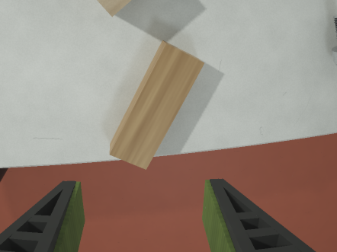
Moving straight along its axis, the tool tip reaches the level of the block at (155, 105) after 4 in.
